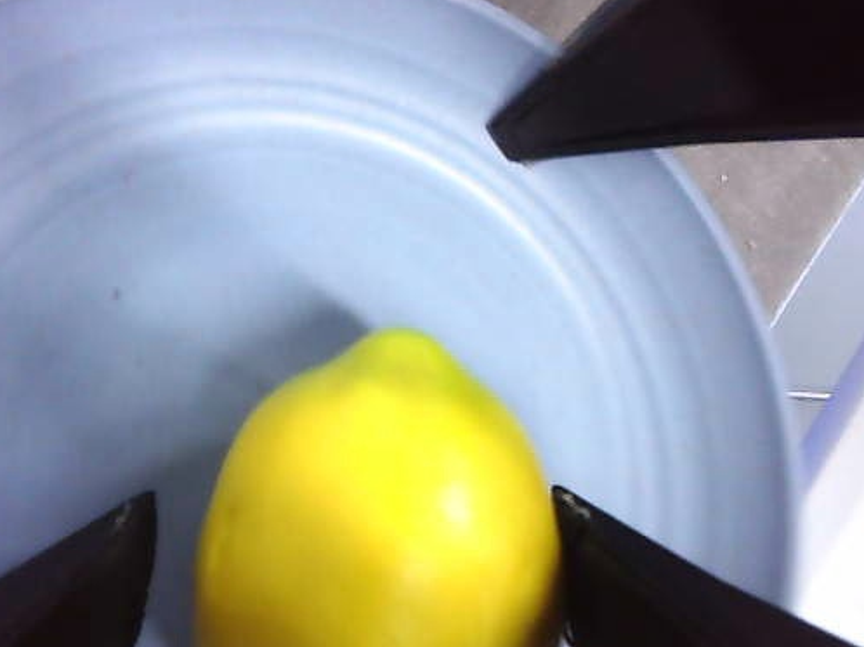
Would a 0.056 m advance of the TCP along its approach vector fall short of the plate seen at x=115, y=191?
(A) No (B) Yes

A

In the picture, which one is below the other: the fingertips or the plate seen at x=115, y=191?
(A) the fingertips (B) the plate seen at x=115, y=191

A

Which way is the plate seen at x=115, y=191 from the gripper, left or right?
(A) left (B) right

A

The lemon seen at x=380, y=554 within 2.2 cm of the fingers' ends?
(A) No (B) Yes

A

